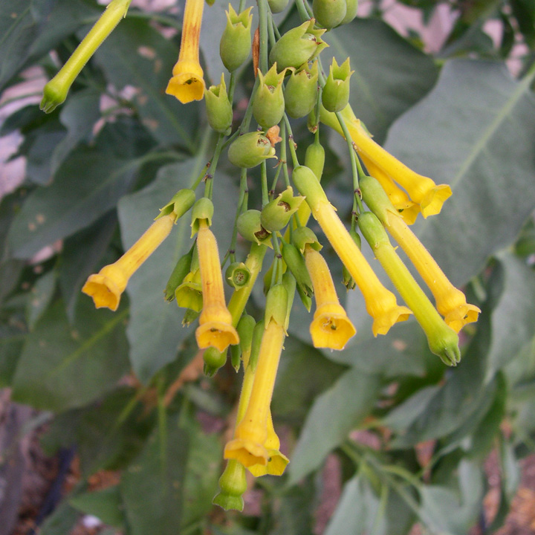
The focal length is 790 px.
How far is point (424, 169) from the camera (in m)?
0.237
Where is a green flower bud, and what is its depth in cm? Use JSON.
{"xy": [298, 271], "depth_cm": 16.5}
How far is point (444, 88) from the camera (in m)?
0.243
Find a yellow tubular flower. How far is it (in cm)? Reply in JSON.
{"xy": [258, 403], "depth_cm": 15.3}
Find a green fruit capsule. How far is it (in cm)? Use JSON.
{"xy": [235, 39], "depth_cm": 15.6}
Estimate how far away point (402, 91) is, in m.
0.242
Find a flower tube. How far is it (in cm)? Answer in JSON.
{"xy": [350, 255], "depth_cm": 16.0}
